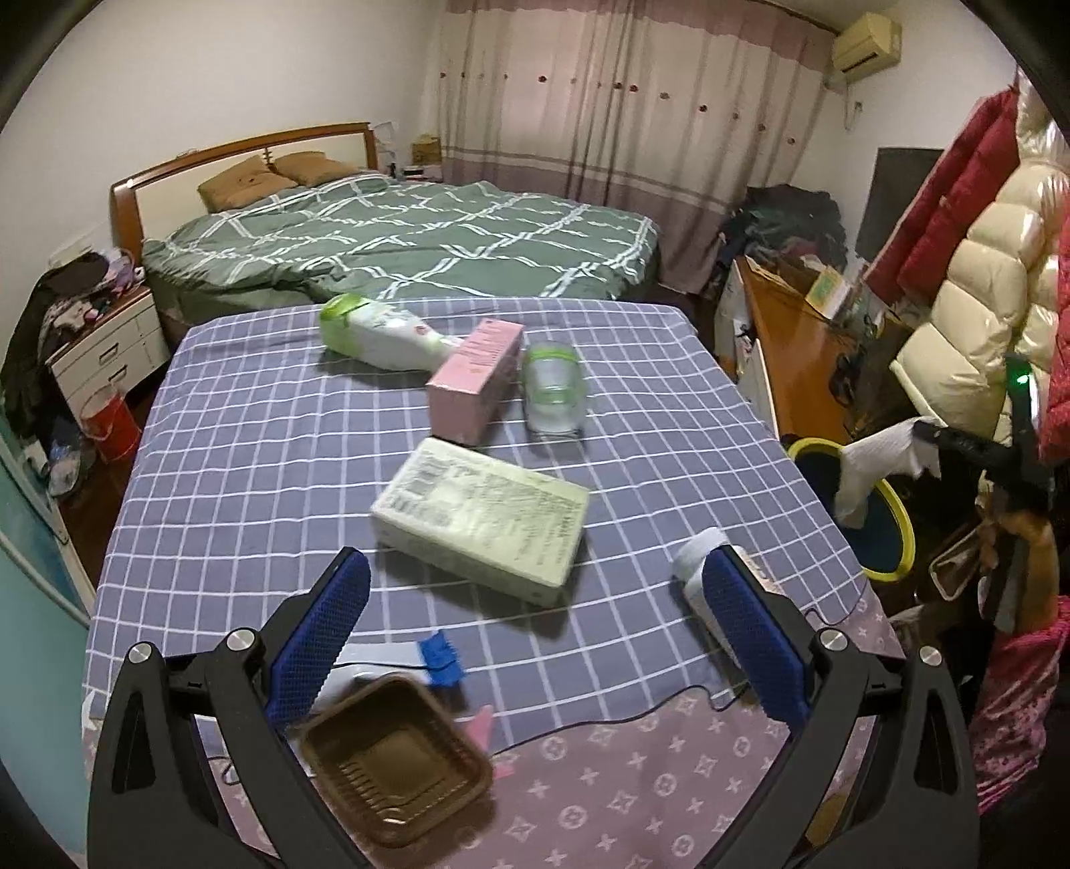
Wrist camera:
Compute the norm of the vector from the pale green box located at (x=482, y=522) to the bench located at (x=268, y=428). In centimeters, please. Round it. ~21 cm.
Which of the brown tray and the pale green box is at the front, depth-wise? The brown tray.
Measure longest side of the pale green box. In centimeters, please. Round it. ~12 cm.
